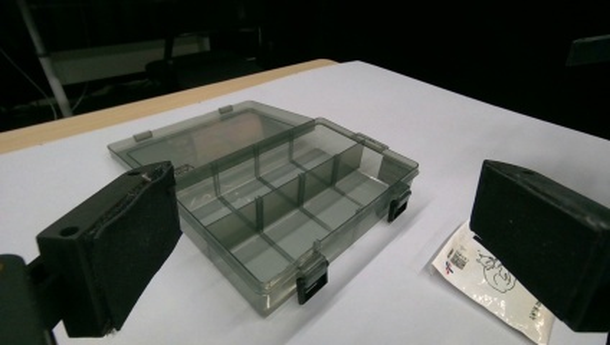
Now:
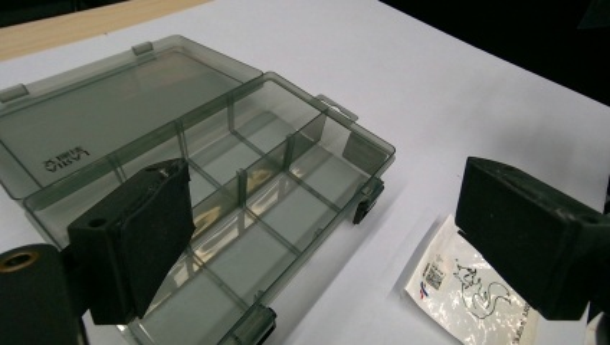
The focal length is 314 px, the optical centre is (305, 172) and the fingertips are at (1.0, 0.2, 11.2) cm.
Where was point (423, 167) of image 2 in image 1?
[447, 187]
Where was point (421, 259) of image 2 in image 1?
[446, 244]
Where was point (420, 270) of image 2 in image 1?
[445, 252]
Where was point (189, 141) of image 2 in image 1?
[261, 164]
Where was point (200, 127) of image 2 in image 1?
[268, 155]
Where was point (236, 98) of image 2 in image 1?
[295, 135]
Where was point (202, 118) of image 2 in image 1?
[270, 147]
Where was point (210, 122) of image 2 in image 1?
[275, 155]
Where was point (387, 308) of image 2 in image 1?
[419, 281]
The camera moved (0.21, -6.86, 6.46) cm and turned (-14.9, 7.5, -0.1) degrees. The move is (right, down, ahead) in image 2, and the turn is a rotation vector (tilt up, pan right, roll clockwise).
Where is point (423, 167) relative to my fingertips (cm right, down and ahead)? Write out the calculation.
Same point in image 1: (447, 187)
Lens distortion: small
Corrected for the turn = (447, 187) rotated by (14.9, -7.5, 0.1) degrees = (402, 106)
Shift in y = 106 - 167 = -61 px
Pixels from centre = 106 - 172 = -66 px
Depth = (focal length × move down - pixels from centre × move ahead) / shift = (314 × (-6.86) - (-66) × 6.46) / (-61) = (-2154.04 - (-426.36)) / (-61) = -1727.68 / (-61) = 28.3 cm
Right of the camera = (x - centre x) × depth / focal length = (423 - 305) × 28.3 / 314 = 10.6 cm
Down from the camera = (y - centre y) × depth / focal length = (167 - 172) × 28.3 / 314 = -0.5 cm
From the fingertips = (right, down, depth) - fingertips = (10.6, -0.5, 28.3) - (1.0, 0.2, 11.2) = (9.6, -0.7, 17.1) cm
Would the fingertips close on that exact spot? no
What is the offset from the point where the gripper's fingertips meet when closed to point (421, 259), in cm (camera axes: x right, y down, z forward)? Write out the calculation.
Same point in image 1: (446, 244)
Lens distortion: small
Corrected for the turn = (446, 244) rotated by (14.9, -7.5, 0.1) degrees = (396, 160)
Shift in y = 160 - 259 = -99 px
Pixels from centre = 160 - 172 = -12 px
Depth = (focal length × move down - pixels from centre × move ahead) / shift = (314 × (-6.86) - (-12) × 6.46) / (-99) = (-2154.04 - (-77.52)) / (-99) = -2076.52 / (-99) = 21.0 cm
Right of the camera = (x - centre x) × depth / focal length = (421 - 305) × 21.0 / 314 = 7.8 cm
Down from the camera = (y - centre y) × depth / focal length = (259 - 172) × 21.0 / 314 = 5.8 cm
From the fingertips = (right, down, depth) - fingertips = (7.8, 5.8, 21.0) - (1.0, 0.2, 11.2) = (6.8, 5.6, 9.8) cm
Would the fingertips close on that exact spot? no
